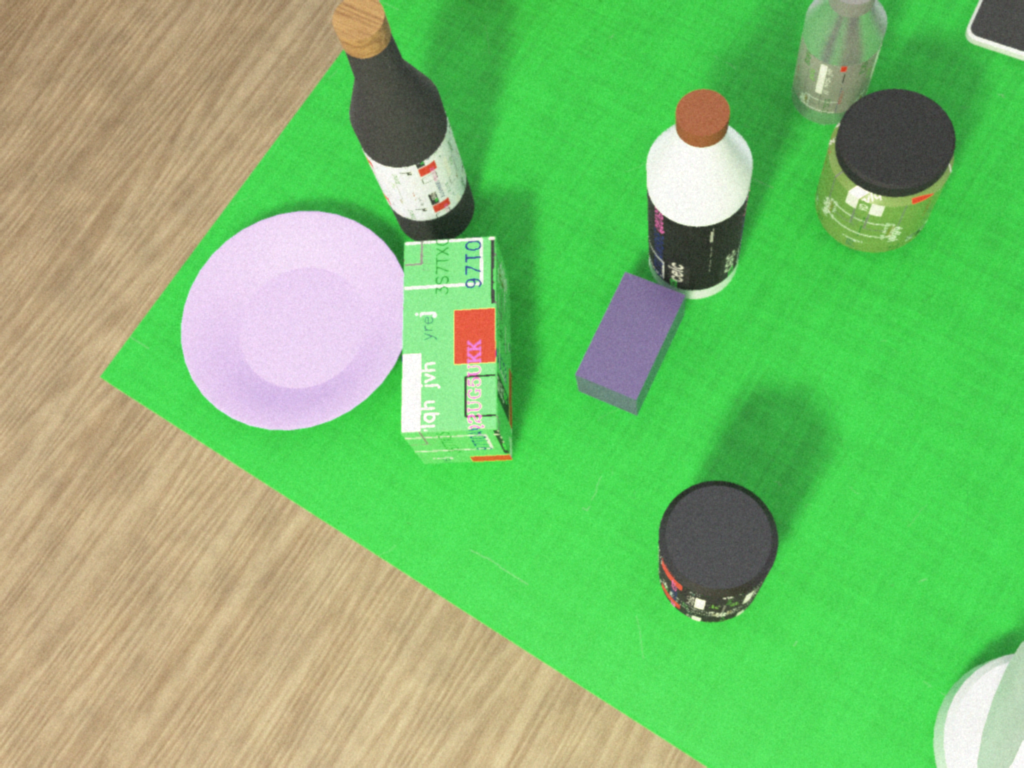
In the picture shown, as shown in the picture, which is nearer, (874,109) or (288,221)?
(874,109)

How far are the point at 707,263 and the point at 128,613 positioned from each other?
1.062 m

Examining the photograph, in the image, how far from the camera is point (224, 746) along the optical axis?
143.1cm

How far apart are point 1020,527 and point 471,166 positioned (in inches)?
18.12

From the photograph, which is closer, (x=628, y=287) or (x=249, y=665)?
(x=628, y=287)

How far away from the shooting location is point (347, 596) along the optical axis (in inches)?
58.01

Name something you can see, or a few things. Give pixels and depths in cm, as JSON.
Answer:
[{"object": "jar", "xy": [885, 170], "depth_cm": 71.3}, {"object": "plate", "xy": [294, 320], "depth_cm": 83.2}]

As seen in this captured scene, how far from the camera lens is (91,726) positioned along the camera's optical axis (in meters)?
1.461

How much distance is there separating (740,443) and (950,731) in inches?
8.61

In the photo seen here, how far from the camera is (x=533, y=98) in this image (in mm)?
872

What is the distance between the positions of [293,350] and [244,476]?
30.10 inches

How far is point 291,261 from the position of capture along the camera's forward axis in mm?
845

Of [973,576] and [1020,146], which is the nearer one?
[973,576]

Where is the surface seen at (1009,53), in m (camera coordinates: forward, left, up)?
(0.829, -0.365, 0.243)

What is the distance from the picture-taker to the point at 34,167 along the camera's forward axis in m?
1.750

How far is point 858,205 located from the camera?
739 millimetres

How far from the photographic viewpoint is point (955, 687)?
68.4 cm

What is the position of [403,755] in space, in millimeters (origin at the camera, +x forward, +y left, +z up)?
(1401, 135, -461)
